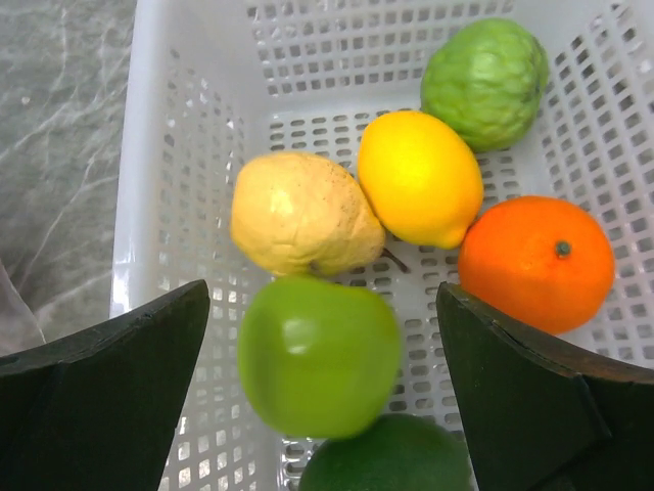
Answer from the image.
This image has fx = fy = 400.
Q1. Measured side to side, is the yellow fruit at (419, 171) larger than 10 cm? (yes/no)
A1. no

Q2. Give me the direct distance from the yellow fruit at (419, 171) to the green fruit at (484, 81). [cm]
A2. They're about 6.3 cm apart.

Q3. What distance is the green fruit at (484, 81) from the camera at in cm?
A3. Roughly 21.9 cm.

